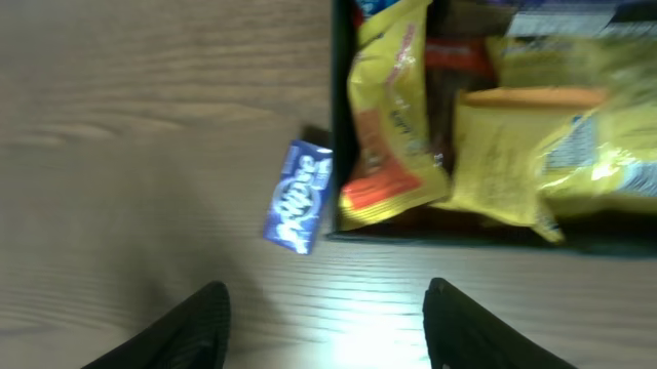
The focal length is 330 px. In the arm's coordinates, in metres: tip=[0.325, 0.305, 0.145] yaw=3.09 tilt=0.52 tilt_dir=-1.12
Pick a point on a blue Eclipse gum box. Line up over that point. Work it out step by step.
Blue Eclipse gum box: at (300, 199)
Going straight down, the gripper lands at: (382, 235)
Offset right in the picture ≈ -0.054 m
Offset up in the picture ≈ 0.026 m
Picture right, in the arm's axes = (cos(yaw), sin(yaw)) = (cos(3.09), sin(3.09)) = (-0.999, 0.052)
Picture up, in the arm's axes = (-sin(yaw), cos(yaw)) = (-0.052, -0.999)
Move = offset right × picture right + offset up × picture up = -0.054 × (-0.999, 0.052) + 0.026 × (-0.052, -0.999) = (0.053, -0.029) m
New position = tip + move = (0.325, 0.305) + (0.053, -0.029) = (0.378, 0.276) m
Distance to move = √(0.053² + (-0.029)²) = 0.060 m
Lined up before the move (within 0.02 m)? 0.060 ≥ 0.02, so no
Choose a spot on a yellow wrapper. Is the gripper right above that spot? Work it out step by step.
Yellow wrapper: at (397, 182)
Going straight down, the gripper lands at: (382, 235)
Offset right in the picture ≈ 0.015 m
Offset up in the picture ≈ 0.037 m
Picture right, in the arm's axes = (cos(yaw), sin(yaw)) = (cos(3.09), sin(3.09)) = (-0.999, 0.052)
Picture up, in the arm's axes = (-sin(yaw), cos(yaw)) = (-0.052, -0.999)
Move = offset right × picture right + offset up × picture up = 0.015 × (-0.999, 0.052) + 0.037 × (-0.052, -0.999) = (-0.017, -0.036) m
New position = tip + move = (0.325, 0.305) + (-0.017, -0.036) = (0.308, 0.269) m
Distance to move = √((-0.017)² + (-0.036)²) = 0.040 m
Lined up (within 0.02 m)? 0.040 ≥ 0.02, so no
